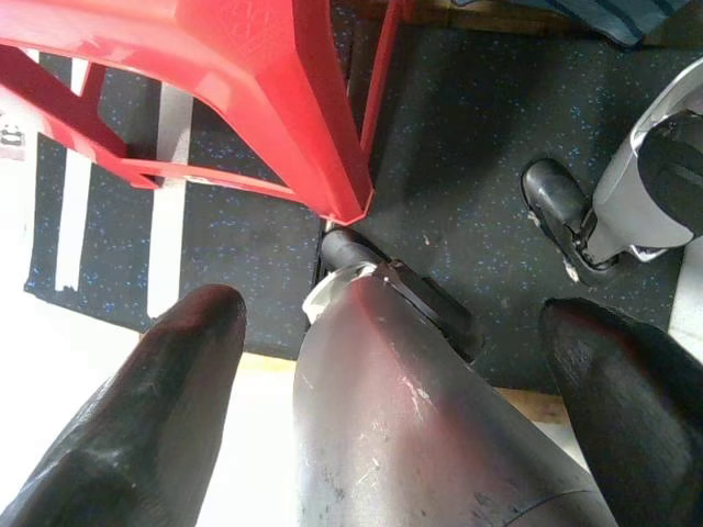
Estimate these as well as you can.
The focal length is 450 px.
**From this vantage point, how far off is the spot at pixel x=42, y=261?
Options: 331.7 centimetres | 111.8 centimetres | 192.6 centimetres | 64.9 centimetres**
64.9 centimetres

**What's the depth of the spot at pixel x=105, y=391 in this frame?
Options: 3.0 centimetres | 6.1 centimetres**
6.1 centimetres

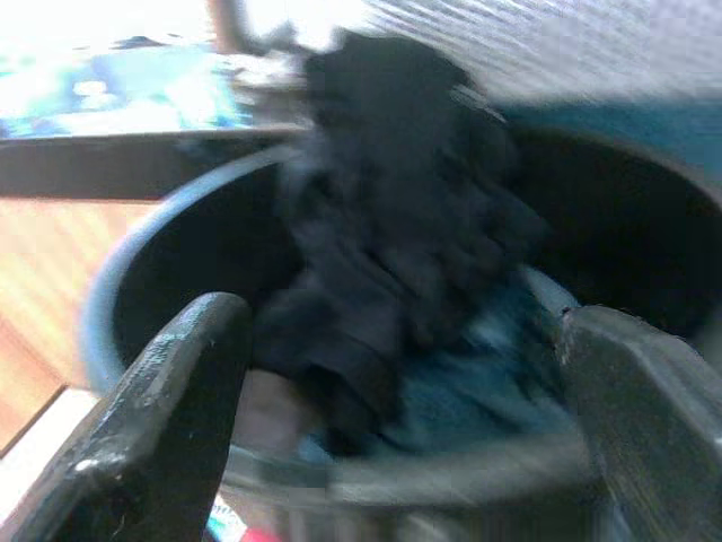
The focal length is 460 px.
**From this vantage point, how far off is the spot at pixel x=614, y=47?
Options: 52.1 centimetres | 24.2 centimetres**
24.2 centimetres

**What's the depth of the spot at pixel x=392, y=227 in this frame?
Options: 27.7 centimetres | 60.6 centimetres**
27.7 centimetres

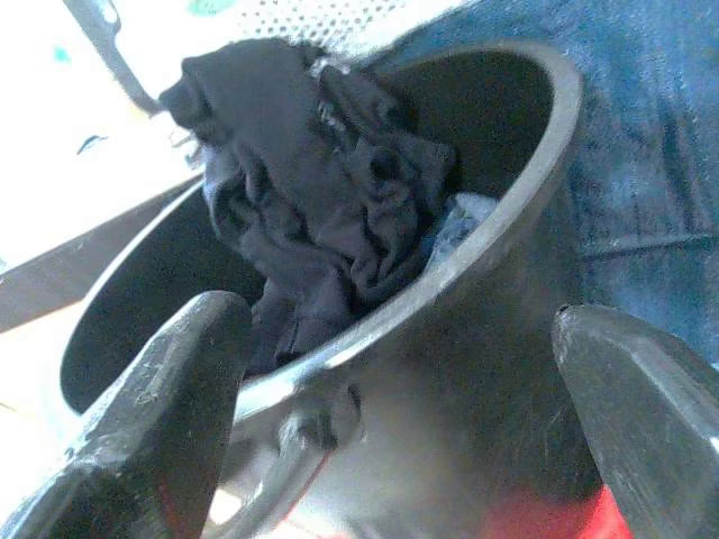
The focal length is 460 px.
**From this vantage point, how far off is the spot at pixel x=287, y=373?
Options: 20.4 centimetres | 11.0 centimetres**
11.0 centimetres

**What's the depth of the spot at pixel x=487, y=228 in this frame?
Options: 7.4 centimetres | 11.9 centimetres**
11.9 centimetres

